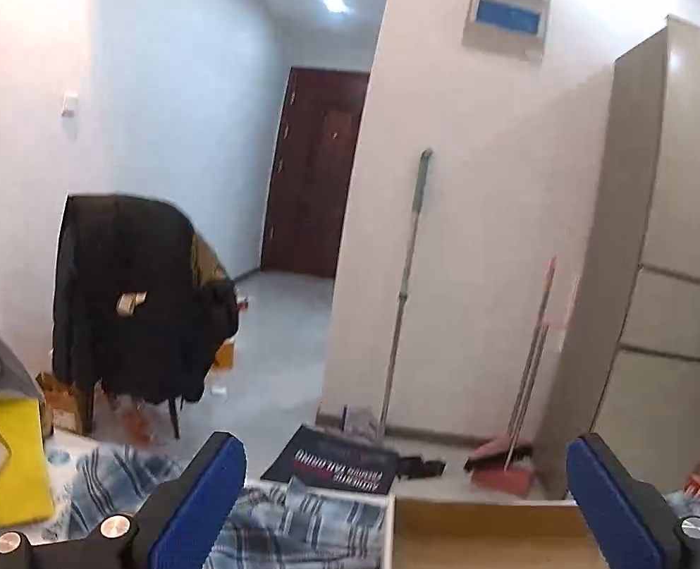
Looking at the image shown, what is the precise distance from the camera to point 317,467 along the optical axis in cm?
150.0

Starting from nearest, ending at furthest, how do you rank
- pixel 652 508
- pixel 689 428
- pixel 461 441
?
pixel 652 508 → pixel 689 428 → pixel 461 441

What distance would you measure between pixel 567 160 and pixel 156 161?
215.4cm

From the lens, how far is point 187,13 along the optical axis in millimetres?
2112

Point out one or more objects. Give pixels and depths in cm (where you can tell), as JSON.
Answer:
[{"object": "black jacket", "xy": [140, 297], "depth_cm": 124.8}, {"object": "yellow bag", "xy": [6, 460]}, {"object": "tall fridge", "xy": [689, 264], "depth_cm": 100.6}, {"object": "dustpan", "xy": [503, 474], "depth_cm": 146.0}]

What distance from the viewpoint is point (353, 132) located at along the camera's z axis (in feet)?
13.396

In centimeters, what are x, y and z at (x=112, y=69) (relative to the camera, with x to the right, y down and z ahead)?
(-117.4, -104.2, 167.9)

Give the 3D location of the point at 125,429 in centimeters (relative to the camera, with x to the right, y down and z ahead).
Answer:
(-93.7, 56.3, 153.7)

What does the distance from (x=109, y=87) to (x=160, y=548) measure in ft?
7.357

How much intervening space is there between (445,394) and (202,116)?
237.1 cm

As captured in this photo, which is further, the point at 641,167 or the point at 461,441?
the point at 461,441

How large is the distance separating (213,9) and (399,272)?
2253 mm

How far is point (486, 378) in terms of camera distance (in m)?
1.660

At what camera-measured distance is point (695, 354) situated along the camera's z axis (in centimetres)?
105.0

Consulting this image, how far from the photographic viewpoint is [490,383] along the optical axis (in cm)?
166.1

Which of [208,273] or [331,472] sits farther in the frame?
[331,472]

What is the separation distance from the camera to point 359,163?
1605 millimetres

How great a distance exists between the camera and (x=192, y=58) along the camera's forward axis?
235.3cm
